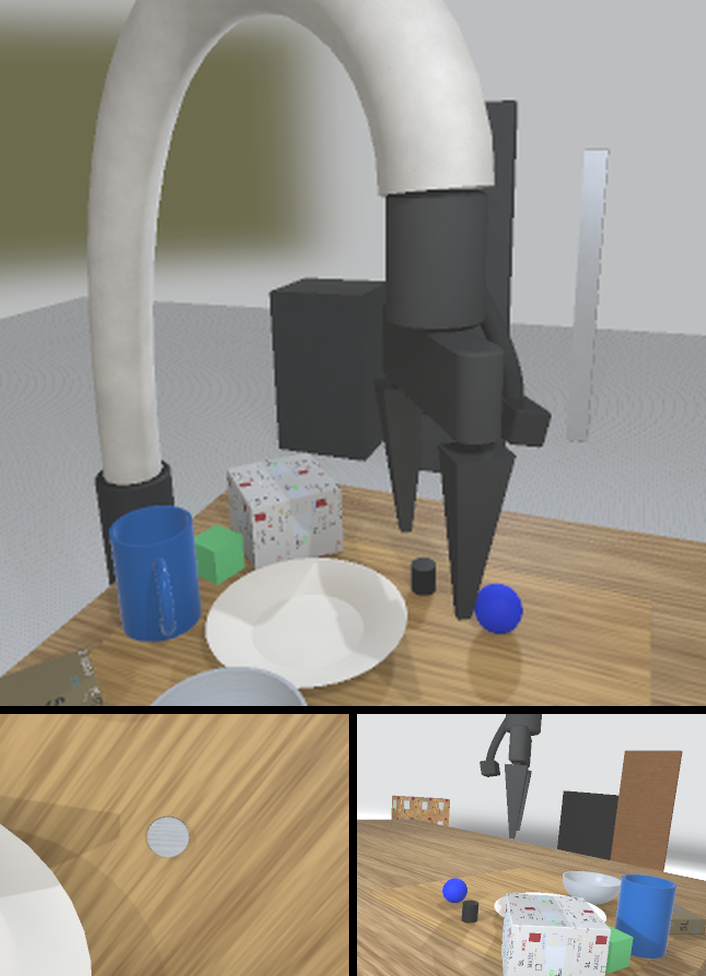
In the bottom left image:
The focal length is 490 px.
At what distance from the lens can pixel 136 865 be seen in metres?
0.222

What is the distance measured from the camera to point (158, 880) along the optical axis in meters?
0.224

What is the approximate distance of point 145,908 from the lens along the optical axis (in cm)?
22.8

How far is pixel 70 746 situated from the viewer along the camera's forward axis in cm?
20.4

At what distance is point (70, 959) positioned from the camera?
216mm

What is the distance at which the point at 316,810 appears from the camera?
21.8 cm

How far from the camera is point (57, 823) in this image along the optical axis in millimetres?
214
